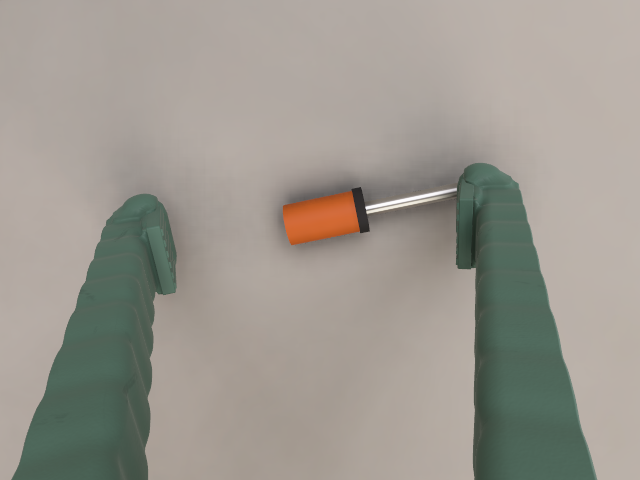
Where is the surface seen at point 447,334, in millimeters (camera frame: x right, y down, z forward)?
(79, 59, 287)

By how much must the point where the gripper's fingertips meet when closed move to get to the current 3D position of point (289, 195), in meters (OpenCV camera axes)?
(-0.013, -0.012, 0.018)

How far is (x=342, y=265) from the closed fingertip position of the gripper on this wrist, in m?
0.05

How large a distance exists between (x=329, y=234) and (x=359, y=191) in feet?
0.09

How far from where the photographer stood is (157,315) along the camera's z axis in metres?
0.28

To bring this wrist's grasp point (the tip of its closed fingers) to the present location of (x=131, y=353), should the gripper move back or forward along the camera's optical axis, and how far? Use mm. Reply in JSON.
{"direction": "back", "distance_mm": 115}

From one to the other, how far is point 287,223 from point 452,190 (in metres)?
0.09

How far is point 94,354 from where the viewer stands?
11.3 cm

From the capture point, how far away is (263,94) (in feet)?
0.76

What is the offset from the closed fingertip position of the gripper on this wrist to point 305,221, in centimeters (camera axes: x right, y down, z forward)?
(-0.4, 0.2, 0.1)

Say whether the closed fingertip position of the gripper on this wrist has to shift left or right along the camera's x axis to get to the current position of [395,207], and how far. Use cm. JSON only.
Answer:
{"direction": "right", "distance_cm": 4.3}

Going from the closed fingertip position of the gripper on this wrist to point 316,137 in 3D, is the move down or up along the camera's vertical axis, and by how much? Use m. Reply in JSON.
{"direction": "up", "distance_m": 0.041}

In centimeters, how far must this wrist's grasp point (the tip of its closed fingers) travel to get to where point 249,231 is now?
4.5

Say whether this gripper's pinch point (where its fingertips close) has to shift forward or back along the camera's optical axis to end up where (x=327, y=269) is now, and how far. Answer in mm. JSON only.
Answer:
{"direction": "forward", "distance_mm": 36}

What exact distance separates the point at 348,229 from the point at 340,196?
0.02 metres

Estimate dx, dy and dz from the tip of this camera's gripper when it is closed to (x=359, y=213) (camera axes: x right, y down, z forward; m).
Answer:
(0.023, -0.001, -0.003)

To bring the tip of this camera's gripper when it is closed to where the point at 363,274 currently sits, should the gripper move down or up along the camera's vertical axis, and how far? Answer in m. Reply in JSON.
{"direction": "down", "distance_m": 0.032}

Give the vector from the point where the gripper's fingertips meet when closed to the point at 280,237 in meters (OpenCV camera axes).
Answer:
(-0.019, 0.010, 0.028)

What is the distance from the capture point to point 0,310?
280mm

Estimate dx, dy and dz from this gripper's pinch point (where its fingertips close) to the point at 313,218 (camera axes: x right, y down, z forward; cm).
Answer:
(0.0, 0.1, 0.0)
